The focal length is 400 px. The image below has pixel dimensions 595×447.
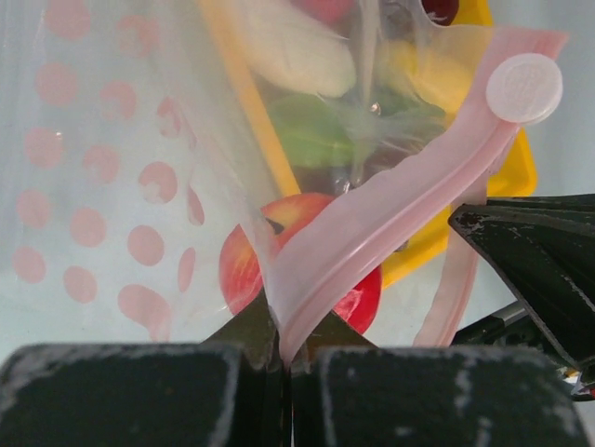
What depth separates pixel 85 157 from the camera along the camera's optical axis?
0.302 meters

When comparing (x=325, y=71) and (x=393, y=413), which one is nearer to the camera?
(x=393, y=413)

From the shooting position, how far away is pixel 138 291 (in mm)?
322

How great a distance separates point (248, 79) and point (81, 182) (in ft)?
0.492

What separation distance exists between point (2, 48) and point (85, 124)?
7.1 centimetres

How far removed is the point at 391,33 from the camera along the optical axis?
33.7cm

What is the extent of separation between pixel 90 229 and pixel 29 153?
0.227 ft

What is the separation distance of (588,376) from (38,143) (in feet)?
1.159

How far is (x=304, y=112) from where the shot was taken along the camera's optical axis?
12.90 inches

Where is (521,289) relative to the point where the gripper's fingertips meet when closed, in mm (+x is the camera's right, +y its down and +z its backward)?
(102, 10, -29)

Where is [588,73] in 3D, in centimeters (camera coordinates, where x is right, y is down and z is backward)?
(36.5, -18.8, -50.0)

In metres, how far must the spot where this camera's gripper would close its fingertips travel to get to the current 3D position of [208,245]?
0.190

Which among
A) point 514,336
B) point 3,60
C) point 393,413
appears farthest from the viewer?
point 514,336

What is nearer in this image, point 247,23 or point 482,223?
point 482,223

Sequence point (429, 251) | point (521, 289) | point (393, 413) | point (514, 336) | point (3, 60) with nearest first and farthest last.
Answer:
point (393, 413)
point (521, 289)
point (3, 60)
point (429, 251)
point (514, 336)

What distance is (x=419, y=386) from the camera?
0.106ft

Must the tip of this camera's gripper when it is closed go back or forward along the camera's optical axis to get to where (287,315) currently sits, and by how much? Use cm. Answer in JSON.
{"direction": "back", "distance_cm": 5.3}

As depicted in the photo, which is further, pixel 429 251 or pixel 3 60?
pixel 429 251

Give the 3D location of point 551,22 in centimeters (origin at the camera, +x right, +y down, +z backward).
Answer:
(30.1, -23.7, -47.1)

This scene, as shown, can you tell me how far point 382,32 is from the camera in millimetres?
336

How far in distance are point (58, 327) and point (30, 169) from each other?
12.0 centimetres

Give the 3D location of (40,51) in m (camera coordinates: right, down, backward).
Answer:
(-0.187, -0.125, -0.286)

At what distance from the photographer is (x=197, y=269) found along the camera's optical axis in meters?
0.330

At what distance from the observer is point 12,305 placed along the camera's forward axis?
29.1 centimetres

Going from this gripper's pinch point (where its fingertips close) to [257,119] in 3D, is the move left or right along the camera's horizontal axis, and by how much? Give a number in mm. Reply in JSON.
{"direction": "left", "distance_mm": 29}

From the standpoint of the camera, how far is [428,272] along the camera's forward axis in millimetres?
433

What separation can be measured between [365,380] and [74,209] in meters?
0.321
